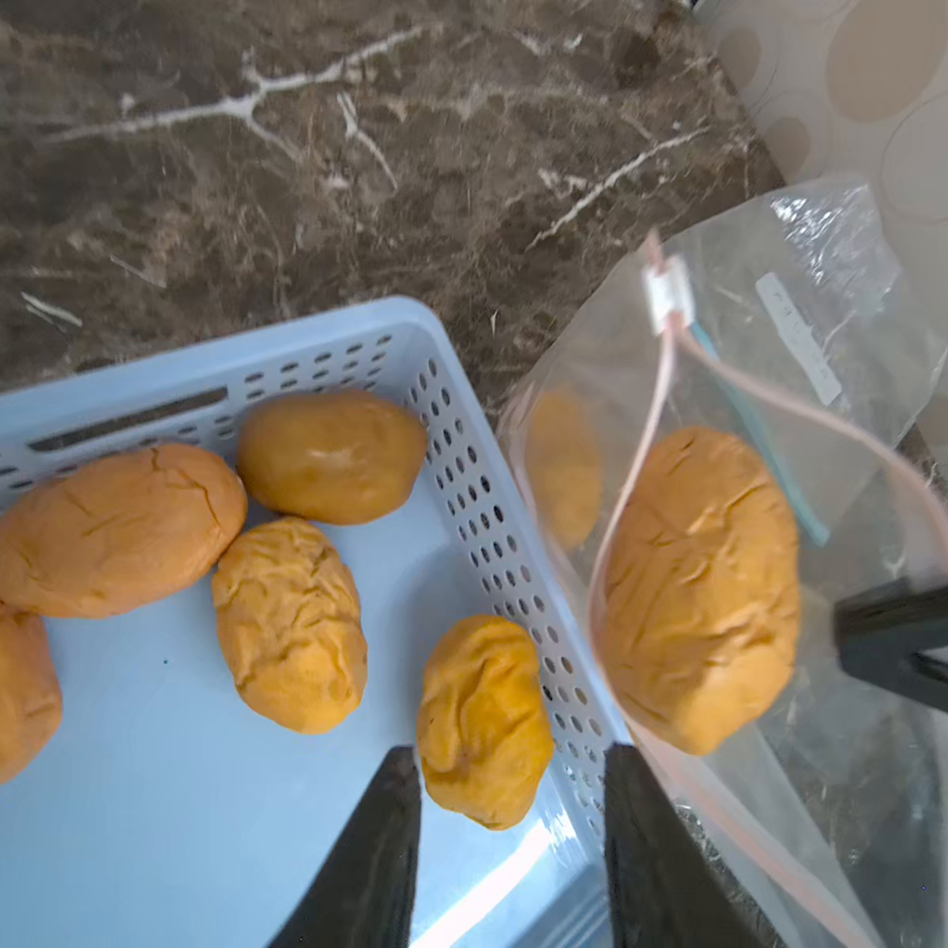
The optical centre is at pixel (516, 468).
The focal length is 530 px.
Position of the wrinkled potato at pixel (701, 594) w.r.t. the fingertips, camera axes x right, y down, z forward, in centimeters.
(4.8, -2.1, 4.0)

